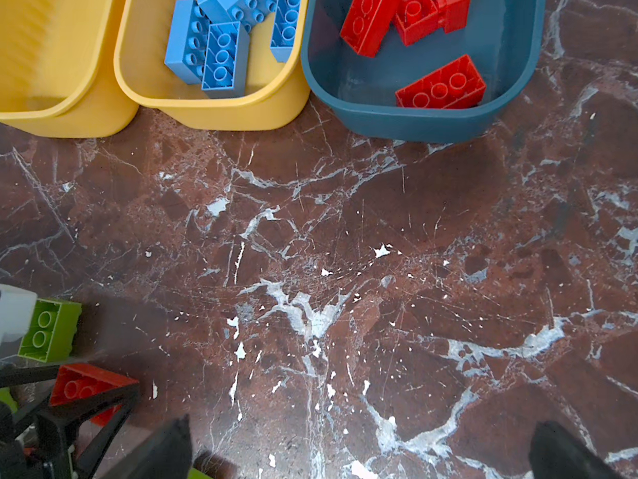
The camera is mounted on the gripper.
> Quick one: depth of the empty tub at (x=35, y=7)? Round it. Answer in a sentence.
The empty tub at (x=35, y=7) appears at a camera distance of 42 centimeters.
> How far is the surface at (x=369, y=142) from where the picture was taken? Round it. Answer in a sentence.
The surface at (x=369, y=142) is at a depth of 30 centimeters.
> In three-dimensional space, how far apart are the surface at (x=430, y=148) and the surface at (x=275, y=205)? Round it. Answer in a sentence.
The actual distance between the surface at (x=430, y=148) and the surface at (x=275, y=205) is close to 14 centimeters.
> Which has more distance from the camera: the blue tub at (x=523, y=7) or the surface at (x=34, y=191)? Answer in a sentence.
From the camera's viewpoint, the farther of the surface at (x=34, y=191) and the blue tub at (x=523, y=7) is the surface at (x=34, y=191).
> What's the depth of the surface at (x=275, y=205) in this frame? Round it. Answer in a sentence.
Looking through the camera, the surface at (x=275, y=205) is about 32 centimeters away.
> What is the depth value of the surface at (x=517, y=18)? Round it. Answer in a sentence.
The camera sees the surface at (x=517, y=18) at a depth of 26 centimeters.
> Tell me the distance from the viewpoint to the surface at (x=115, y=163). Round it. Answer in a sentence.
Looking through the camera, the surface at (x=115, y=163) is about 38 centimeters away.
